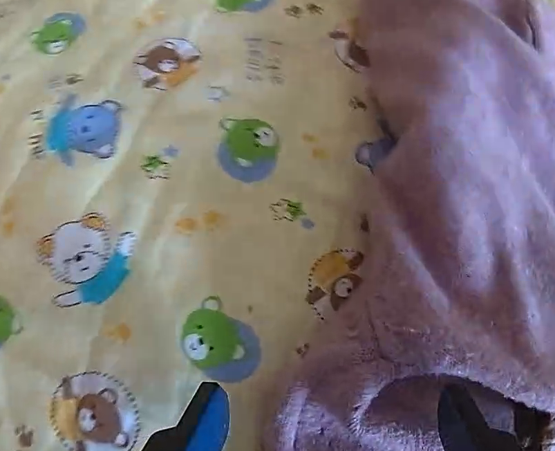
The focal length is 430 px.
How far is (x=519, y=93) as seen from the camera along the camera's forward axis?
0.522ft

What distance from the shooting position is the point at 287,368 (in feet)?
0.472

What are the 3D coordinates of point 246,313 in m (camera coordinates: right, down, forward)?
(-0.011, 0.031, 0.149)

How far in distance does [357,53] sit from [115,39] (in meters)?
0.114

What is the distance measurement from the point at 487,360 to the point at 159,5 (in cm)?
20.7

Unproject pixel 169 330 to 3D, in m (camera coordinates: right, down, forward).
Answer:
(-0.038, 0.036, 0.143)

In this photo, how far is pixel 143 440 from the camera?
12.7 cm

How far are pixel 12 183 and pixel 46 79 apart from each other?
0.172ft

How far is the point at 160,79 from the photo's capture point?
6.89 inches

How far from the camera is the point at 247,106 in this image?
0.176 m

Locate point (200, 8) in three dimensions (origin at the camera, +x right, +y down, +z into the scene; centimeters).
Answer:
(-4.0, -10.5, 18.5)

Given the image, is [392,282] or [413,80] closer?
[392,282]

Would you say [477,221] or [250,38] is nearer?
[477,221]

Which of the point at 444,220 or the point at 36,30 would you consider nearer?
the point at 444,220

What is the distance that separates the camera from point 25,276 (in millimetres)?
142

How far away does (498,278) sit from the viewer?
0.132 meters

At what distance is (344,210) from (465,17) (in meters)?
0.104

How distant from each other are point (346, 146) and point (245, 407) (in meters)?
0.110

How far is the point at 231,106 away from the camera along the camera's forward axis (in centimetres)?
17.5

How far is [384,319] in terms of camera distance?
13.0cm

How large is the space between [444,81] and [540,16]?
0.097 meters
